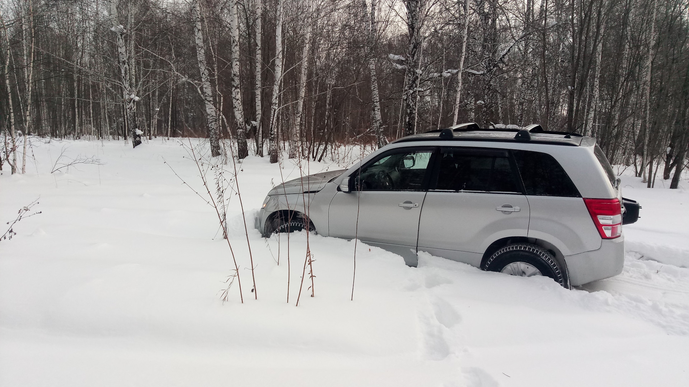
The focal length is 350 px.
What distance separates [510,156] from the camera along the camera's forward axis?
3607mm

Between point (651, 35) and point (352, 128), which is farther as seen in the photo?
point (352, 128)

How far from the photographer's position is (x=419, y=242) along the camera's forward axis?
3.92m

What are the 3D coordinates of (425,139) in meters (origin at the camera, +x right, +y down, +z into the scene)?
(0.93, -0.62, 4.04)

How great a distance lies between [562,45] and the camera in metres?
16.2

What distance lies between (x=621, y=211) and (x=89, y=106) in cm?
3607

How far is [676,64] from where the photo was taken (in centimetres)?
1139

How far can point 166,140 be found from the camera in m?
24.6

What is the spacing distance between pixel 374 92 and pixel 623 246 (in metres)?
11.5

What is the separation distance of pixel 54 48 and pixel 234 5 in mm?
24203

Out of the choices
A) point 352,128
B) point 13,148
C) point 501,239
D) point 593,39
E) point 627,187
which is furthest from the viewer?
point 352,128

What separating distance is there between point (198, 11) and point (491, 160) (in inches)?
482

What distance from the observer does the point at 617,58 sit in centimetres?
1338

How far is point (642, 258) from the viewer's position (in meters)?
4.68

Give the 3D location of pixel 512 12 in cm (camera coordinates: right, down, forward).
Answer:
(583, -630, 1220)

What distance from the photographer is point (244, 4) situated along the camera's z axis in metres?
15.6

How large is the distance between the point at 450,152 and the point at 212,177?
8.25 m

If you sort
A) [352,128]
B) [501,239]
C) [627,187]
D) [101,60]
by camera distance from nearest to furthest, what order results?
[501,239] < [627,187] < [352,128] < [101,60]

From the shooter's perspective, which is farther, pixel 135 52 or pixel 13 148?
pixel 135 52

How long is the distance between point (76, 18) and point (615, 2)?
97.5ft

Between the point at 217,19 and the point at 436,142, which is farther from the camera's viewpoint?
the point at 217,19

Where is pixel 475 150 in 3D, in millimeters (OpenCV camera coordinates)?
(1394, -461, 3742)

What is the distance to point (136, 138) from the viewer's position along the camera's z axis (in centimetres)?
1677
